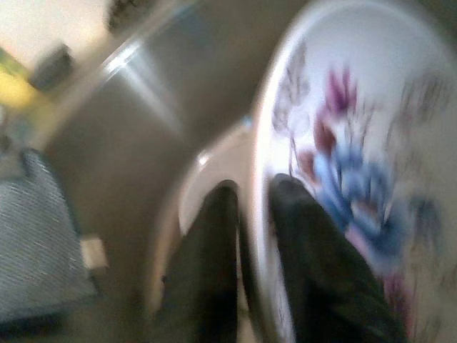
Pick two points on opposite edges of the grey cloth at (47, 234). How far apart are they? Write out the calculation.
Actual size ≈ 12.8 cm
Edge pixels: (47, 163), (47, 314)
Size in pixels = 314 - 163 = 151 px
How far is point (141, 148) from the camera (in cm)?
33.0
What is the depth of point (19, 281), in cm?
20.3
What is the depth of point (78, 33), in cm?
35.8
